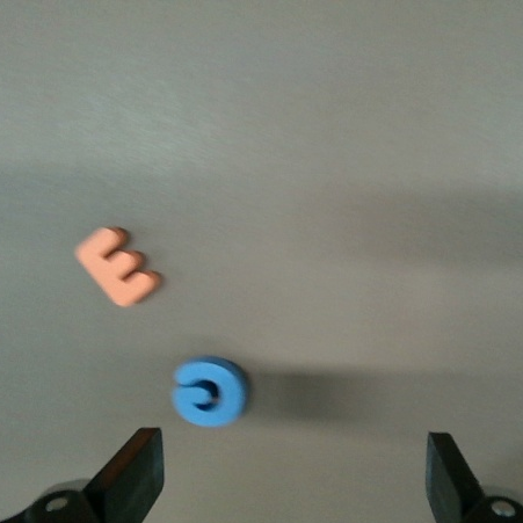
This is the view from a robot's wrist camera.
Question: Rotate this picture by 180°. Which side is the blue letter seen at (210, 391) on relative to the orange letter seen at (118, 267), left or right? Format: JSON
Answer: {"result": "left"}

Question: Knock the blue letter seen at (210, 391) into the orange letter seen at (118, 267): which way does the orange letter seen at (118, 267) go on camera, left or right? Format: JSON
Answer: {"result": "left"}

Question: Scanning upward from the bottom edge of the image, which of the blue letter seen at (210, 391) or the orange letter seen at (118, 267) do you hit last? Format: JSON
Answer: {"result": "the orange letter"}

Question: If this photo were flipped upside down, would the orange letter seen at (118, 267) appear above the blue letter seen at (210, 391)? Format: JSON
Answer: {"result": "no"}

